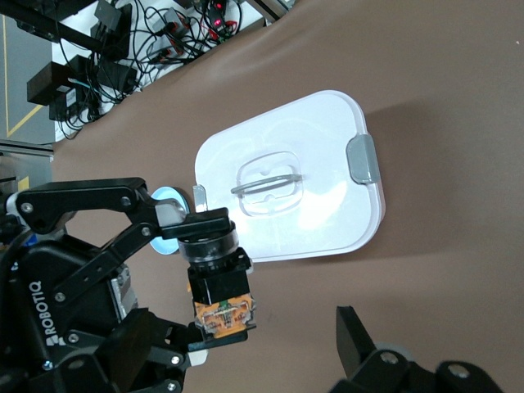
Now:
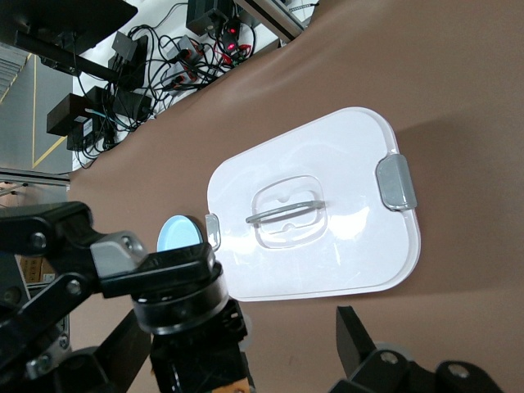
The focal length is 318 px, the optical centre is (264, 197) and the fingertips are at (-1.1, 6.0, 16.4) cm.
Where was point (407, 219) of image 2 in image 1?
[371, 191]
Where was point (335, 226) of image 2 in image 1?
[310, 197]
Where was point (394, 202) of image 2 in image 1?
[360, 177]
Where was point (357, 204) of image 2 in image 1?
[329, 177]
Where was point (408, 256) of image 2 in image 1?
[370, 223]
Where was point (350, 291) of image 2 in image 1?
[320, 253]
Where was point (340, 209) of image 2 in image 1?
[314, 182]
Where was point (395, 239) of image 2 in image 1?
[360, 208]
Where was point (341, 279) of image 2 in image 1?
[314, 243]
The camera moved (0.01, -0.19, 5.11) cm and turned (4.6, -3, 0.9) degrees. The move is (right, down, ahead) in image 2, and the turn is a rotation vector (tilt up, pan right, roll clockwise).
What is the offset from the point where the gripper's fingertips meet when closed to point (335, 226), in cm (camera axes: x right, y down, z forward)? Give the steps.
In image 1: (310, 197)
Lens distortion: small
Without the rotation = (310, 197) rotated by (-4.6, 3, -0.9) degrees = (328, 222)
Parallax in x = 328 - 335 = -7 px, too small to triangulate
Depth: about 40.9 cm
Right of the camera = (x - centre x) * depth / focal length = (335 - 264) * 40.9 / 318 = 9.1 cm
Down from the camera = (y - centre y) * depth / focal length = (226 - 197) * 40.9 / 318 = 3.7 cm
From the fingertips = (right, down, depth) - fingertips = (9.1, 3.7, 40.9) - (-1.1, 6.0, 16.4) = (10.2, -2.3, 24.5) cm
Would closing now pinch that exact spot? no
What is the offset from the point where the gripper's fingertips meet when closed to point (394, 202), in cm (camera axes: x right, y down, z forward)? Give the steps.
In image 1: (360, 177)
Lens distortion: small
Without the rotation = (360, 177) rotated by (-4.6, 3, -0.9) degrees = (378, 201)
Parallax in x = 378 - 394 = -16 px
Pixels from centre = 378 - 264 = 114 px
Depth = (focal length * move right - pixels from centre * move ahead) / parallax = (318 * 0.01 - 114 * 5.11) / (-16) = (3.18 - 582.54) / (-16) = -579.36 / (-16) = 36.2 cm
Right of the camera = (x - centre x) * depth / focal length = (394 - 264) * 36.2 / 318 = 14.8 cm
Down from the camera = (y - centre y) * depth / focal length = (202 - 197) * 36.2 / 318 = 0.6 cm
From the fingertips = (right, down, depth) - fingertips = (14.8, 0.6, 36.2) - (-1.1, 6.0, 16.4) = (15.9, -5.4, 19.8) cm
Would closing now pinch that exact spot? no
